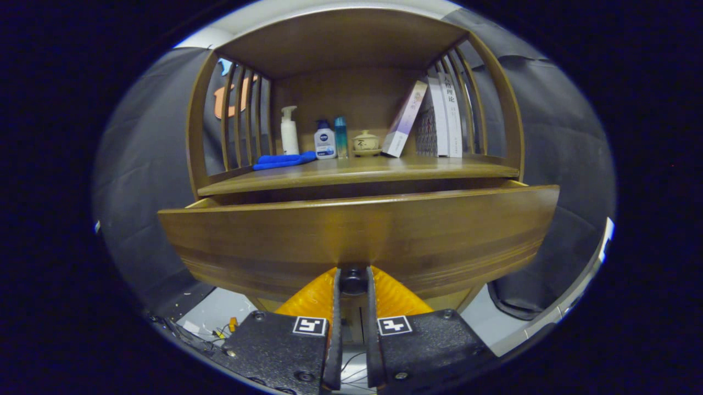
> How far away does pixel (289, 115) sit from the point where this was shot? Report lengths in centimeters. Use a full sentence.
Pixel (289, 115) appears at a camera distance of 43.1 cm.
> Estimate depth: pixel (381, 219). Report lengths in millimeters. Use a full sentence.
The distance between the lens and pixel (381, 219) is 126 mm.
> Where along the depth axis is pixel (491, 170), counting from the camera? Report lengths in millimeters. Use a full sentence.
Pixel (491, 170) sits 206 mm from the camera.
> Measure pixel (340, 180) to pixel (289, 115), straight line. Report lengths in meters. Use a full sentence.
The distance of pixel (340, 180) from pixel (289, 115) is about 0.383 m.
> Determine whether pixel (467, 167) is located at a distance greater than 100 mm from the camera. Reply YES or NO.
YES.
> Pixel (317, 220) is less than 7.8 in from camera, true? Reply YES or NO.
YES.
